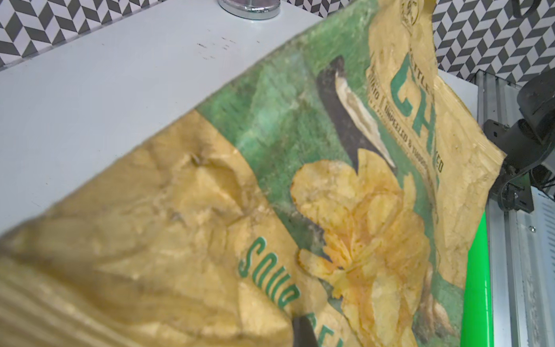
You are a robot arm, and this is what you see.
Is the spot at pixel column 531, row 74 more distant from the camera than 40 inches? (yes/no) No.
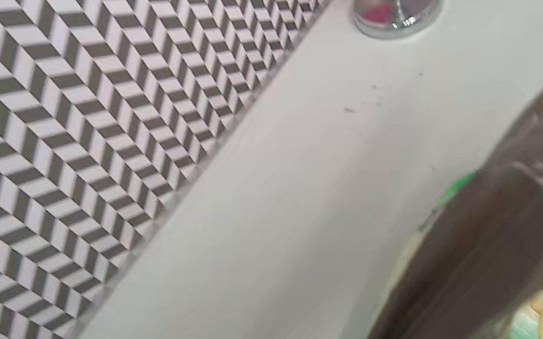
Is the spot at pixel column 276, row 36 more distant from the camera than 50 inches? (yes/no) No.
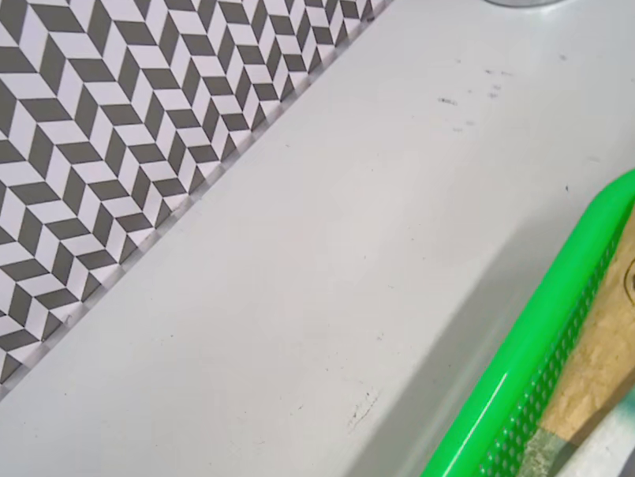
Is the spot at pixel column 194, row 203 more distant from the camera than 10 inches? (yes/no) Yes.
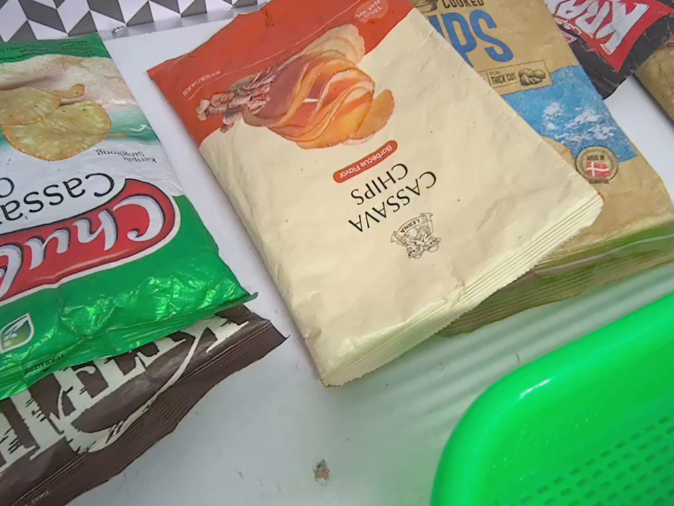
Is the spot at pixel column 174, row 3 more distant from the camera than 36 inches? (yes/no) No.
